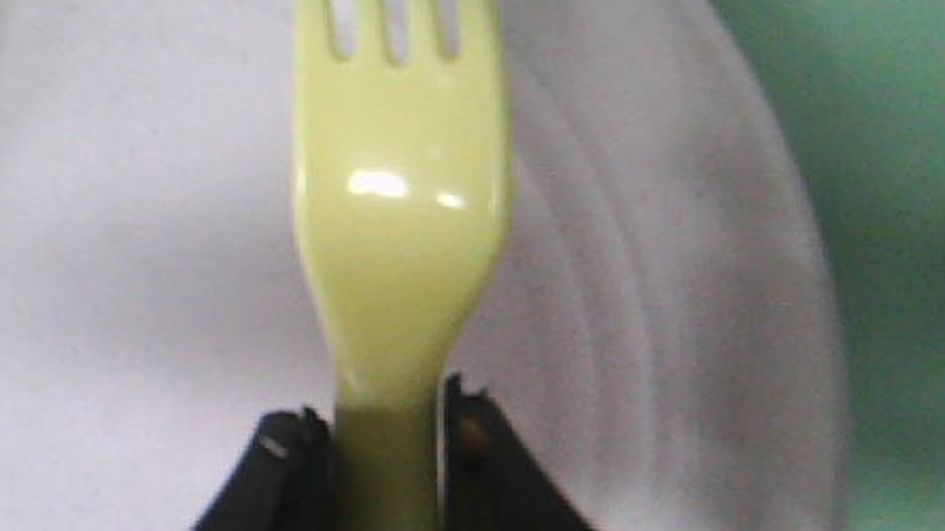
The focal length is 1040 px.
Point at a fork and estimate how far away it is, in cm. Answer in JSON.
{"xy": [400, 136], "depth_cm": 11.4}
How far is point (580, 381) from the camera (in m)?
0.172
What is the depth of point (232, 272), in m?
0.172
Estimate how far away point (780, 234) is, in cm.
15.4
